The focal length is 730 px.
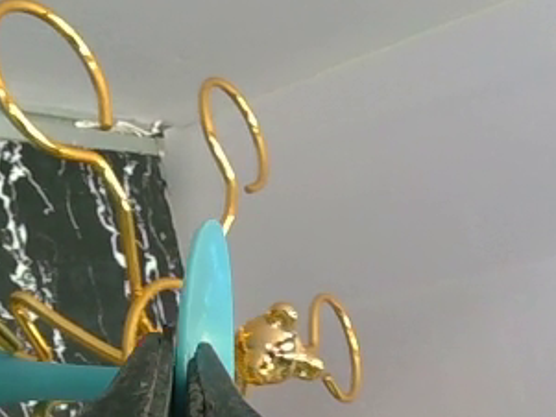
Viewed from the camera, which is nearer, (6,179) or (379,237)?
(6,179)

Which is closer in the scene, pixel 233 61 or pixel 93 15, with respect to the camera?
pixel 93 15

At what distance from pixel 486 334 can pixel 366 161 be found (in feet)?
0.68

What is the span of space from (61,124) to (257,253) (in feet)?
0.85

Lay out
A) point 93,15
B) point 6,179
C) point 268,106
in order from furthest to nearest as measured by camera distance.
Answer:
point 268,106
point 6,179
point 93,15

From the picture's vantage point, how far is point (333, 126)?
781 mm

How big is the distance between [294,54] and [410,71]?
118 millimetres

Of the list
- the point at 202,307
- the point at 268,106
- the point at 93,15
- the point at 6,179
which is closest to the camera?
the point at 202,307

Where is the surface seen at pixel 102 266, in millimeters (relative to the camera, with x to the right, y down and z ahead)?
(-165, 55, 665)

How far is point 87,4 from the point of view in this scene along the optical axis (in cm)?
50.5

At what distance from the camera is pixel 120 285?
68.0 centimetres

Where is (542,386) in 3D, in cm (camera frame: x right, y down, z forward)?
(23.5, 16.1, 67.0)

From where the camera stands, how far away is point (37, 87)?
61.2 centimetres

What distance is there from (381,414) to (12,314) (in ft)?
1.26

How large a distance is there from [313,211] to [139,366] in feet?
2.19

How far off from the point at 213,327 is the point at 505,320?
584 mm

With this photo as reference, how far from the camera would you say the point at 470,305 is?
700mm

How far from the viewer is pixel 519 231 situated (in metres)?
0.69

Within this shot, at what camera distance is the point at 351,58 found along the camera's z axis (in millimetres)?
769

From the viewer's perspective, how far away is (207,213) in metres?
0.83

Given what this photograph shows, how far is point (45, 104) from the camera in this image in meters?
0.65

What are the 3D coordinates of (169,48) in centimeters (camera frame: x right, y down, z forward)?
(-9.4, -13.6, 62.5)

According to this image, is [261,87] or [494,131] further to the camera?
[261,87]
